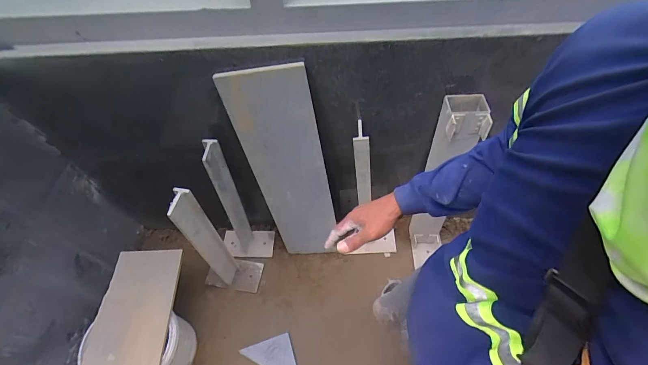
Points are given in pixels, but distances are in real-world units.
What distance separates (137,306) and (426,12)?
1292 mm

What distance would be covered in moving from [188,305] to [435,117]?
127.2 cm

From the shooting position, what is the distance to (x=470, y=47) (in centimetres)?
86.2

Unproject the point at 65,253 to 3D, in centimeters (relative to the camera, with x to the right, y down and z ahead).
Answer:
(-93.8, 25.8, 115.4)

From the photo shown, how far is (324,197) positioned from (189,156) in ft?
1.78

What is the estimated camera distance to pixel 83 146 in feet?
3.67

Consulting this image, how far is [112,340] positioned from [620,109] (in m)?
1.35

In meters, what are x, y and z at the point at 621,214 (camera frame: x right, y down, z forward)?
(0.156, 0.017, 0.167)

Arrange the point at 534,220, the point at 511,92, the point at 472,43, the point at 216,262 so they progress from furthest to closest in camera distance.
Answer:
the point at 216,262 > the point at 511,92 > the point at 472,43 > the point at 534,220

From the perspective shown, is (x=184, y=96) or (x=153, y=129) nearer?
(x=184, y=96)

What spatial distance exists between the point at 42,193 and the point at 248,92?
79.8 cm

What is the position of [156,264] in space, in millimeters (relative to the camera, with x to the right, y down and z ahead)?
(-627, 308, 1192)

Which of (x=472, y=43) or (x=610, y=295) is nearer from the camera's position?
(x=610, y=295)

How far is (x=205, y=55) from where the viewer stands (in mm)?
847

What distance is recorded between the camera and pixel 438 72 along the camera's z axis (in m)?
0.92

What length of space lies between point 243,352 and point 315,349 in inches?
11.60

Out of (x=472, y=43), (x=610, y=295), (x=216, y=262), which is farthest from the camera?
(x=216, y=262)

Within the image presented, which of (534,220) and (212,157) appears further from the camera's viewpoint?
(212,157)

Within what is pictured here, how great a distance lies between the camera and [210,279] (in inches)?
57.84

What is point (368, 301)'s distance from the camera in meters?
1.40

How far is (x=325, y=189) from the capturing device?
47.90 inches

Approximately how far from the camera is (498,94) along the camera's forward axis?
952 millimetres

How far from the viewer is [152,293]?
1.15m
